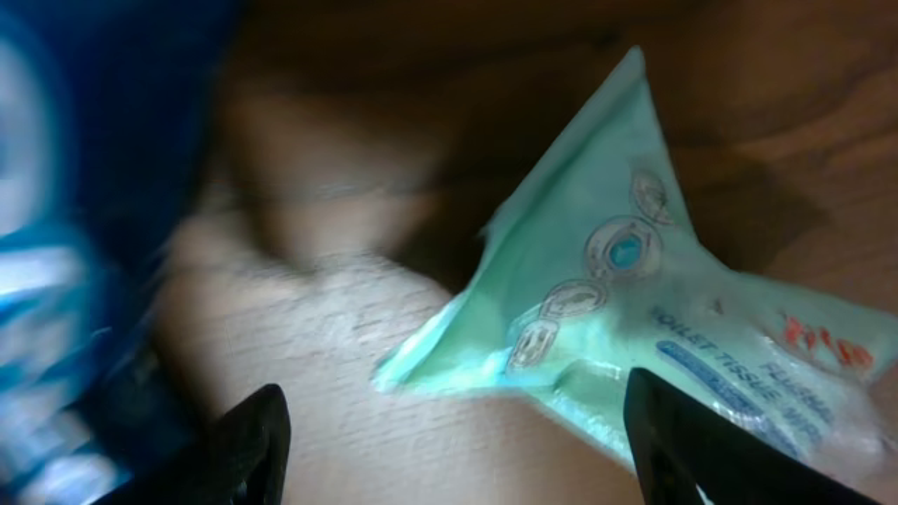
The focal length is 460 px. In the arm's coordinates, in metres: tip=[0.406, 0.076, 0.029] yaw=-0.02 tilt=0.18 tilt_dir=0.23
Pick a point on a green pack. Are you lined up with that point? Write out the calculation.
Green pack: pixel (599, 296)
Where the gripper would land: (420, 317)
Gap right in the image ≈ 0.048 m
Gap up in the image ≈ 0.010 m
Image right, in the arm's axes = (cos(yaw), sin(yaw)) = (cos(-0.02), sin(-0.02)) = (1.000, -0.020)
Image up, in the arm's axes = (-sin(yaw), cos(yaw)) = (0.020, 1.000)
Move = gap right × image right + gap up × image up = 0.048 × (1.000, -0.020) + 0.010 × (0.020, 1.000) = (0.048, 0.009) m
Goal = tip + move = (0.406, 0.076) + (0.048, 0.009) = (0.454, 0.085) m
Length of the move = √(0.048² + 0.009²) = 0.049 m
Lined up (within 0.02 m)? 0.049 ≥ 0.02, so no
